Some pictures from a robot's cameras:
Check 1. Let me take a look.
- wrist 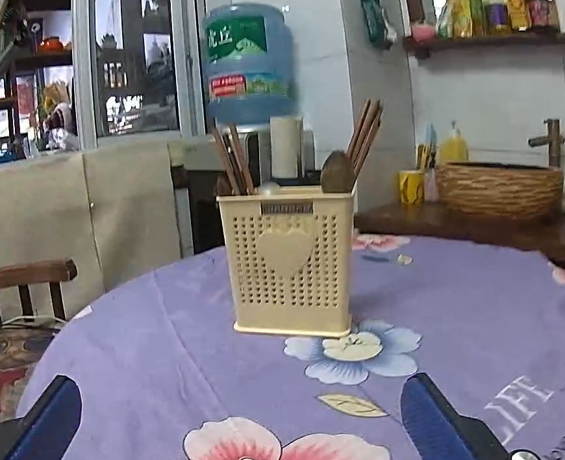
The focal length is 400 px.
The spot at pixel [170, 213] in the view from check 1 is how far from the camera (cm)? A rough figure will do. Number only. 130
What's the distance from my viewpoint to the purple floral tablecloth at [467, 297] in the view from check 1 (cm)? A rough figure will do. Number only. 49
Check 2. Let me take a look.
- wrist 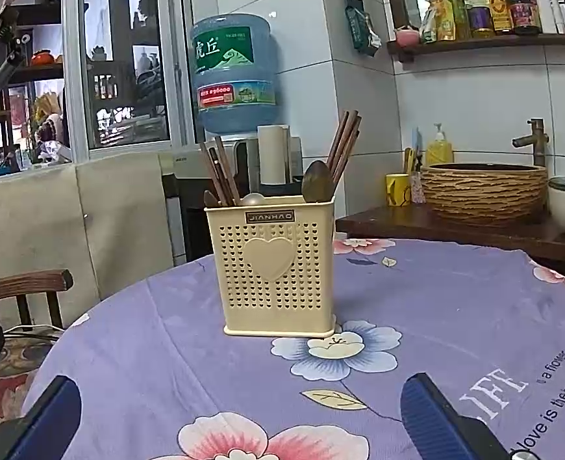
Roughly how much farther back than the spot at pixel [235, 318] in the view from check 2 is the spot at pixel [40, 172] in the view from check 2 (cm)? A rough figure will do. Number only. 54
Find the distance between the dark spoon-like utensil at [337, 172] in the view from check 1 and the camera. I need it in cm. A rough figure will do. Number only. 42
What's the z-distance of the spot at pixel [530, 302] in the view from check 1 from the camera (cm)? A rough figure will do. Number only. 45
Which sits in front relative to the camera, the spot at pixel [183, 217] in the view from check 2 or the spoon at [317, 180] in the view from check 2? spoon at [317, 180] in the view from check 2
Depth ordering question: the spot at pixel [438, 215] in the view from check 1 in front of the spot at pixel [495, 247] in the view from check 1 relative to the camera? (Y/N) N
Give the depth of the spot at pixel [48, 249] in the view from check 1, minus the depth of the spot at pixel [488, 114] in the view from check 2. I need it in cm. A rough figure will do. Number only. -19
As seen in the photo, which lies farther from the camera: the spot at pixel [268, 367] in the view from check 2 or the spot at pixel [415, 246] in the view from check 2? spot at pixel [415, 246] in the view from check 2
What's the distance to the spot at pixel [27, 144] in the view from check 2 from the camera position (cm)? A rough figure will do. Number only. 111
